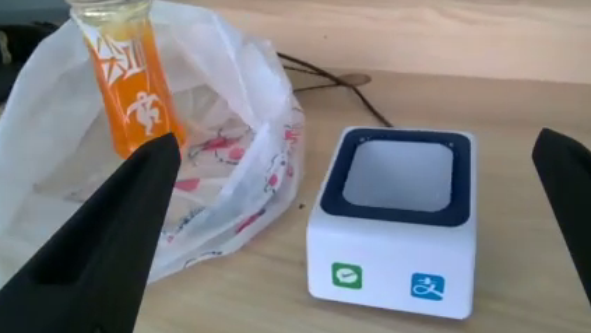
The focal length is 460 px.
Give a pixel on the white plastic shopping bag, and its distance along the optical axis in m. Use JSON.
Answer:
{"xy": [35, 206], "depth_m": 0.408}

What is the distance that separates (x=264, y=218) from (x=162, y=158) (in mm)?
248

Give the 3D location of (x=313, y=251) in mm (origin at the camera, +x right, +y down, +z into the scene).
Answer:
(12, 52, 280)

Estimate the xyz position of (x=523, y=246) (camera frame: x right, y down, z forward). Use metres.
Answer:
(0.163, 0.057, 0.316)

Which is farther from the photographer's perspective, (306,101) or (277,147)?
(306,101)

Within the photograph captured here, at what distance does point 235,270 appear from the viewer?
1.084ft

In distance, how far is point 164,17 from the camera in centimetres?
47.2

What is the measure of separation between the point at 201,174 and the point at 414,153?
0.722 feet

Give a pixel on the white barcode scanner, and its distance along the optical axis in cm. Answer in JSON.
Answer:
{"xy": [391, 221], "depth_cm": 26.6}

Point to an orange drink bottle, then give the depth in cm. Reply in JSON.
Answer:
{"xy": [127, 46], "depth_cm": 40.4}

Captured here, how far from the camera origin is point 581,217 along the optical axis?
93 mm

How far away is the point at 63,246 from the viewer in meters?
0.087

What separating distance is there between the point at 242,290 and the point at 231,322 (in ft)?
0.086

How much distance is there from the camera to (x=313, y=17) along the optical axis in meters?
0.641

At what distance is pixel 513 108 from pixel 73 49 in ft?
1.546

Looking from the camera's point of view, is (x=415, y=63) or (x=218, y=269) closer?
(x=218, y=269)

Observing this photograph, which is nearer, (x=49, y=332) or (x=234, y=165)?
(x=49, y=332)

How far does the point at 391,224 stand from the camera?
26.5cm

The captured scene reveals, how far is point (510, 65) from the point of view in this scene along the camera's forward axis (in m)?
0.554

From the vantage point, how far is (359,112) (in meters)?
0.534
